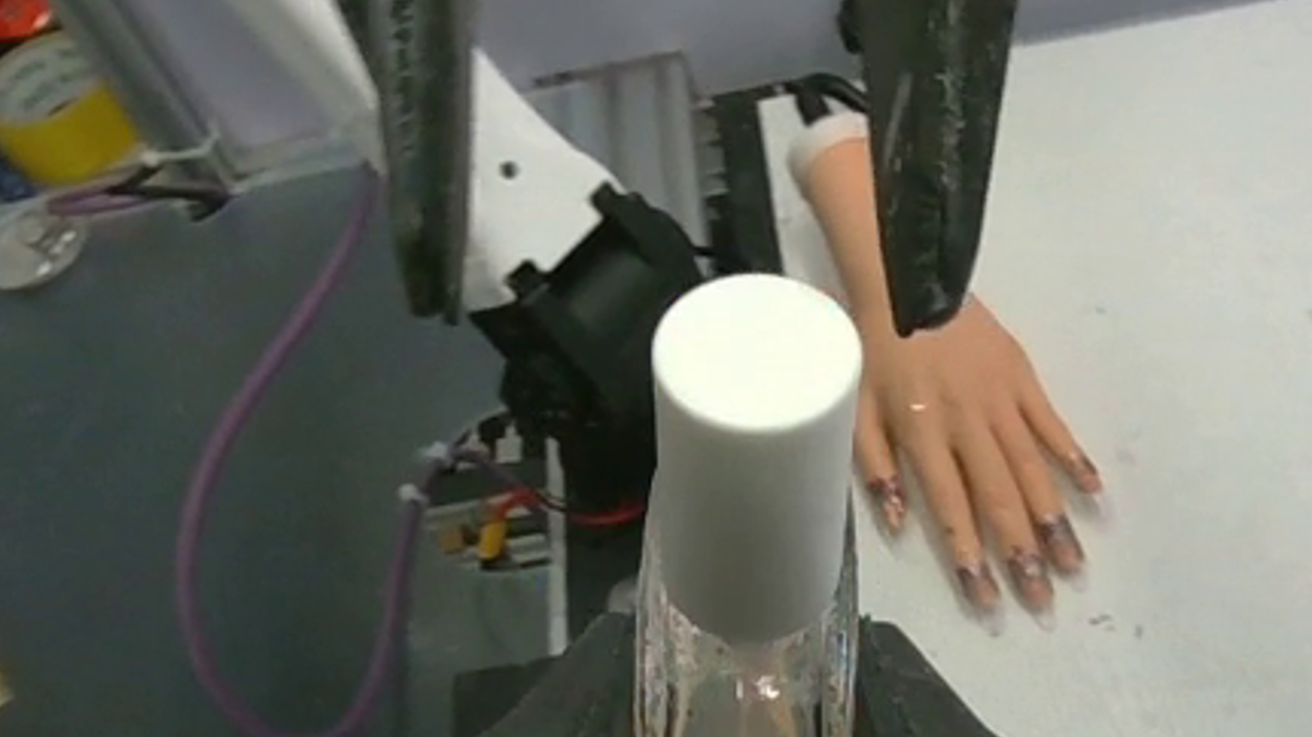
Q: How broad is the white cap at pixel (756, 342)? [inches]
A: 0.5 inches.
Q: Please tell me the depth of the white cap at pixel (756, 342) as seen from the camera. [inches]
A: 3.7 inches.
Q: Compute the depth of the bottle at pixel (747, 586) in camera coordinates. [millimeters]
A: 106 millimeters.
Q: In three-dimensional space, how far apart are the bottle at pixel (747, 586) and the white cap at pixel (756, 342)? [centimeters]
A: 2.2 centimeters.
